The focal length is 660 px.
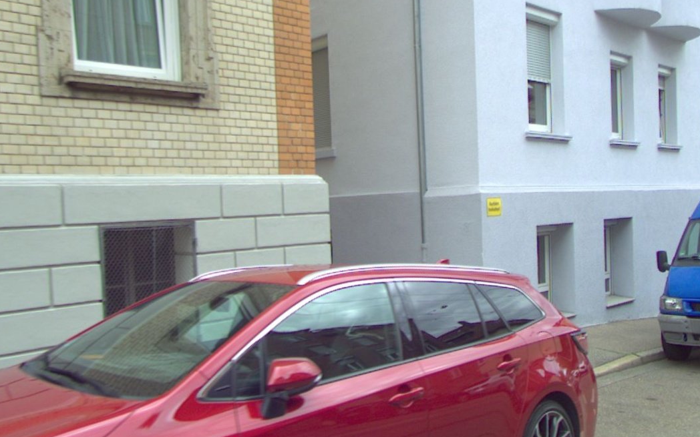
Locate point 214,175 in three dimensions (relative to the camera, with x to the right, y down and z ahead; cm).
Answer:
(-130, -39, 629)

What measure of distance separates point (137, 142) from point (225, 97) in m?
1.05

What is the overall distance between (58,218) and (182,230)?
1.29 m

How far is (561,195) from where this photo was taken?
1060 cm

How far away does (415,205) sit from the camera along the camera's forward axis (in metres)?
10.1

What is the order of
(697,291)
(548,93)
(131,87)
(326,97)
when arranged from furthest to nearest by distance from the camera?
(326,97)
(548,93)
(697,291)
(131,87)

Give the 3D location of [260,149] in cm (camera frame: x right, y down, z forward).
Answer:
(-93, -68, 671)

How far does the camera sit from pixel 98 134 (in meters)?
5.54

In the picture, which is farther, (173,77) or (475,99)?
(475,99)

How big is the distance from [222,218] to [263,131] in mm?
1022

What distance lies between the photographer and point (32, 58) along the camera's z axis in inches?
204

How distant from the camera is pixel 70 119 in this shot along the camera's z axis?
538cm

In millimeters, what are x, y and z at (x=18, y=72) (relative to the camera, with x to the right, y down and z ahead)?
(-2618, -1110, 5095)

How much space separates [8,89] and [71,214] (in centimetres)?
105

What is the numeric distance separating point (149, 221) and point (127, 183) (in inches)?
15.1

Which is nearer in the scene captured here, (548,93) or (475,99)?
(475,99)

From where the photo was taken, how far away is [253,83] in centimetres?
668

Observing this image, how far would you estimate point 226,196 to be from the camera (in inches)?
249

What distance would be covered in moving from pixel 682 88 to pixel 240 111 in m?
11.1

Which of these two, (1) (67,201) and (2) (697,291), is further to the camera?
(2) (697,291)

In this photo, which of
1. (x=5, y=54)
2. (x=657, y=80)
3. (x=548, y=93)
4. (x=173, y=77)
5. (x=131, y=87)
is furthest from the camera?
(x=657, y=80)

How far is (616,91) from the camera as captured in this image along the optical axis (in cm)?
1298

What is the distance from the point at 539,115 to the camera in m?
11.3
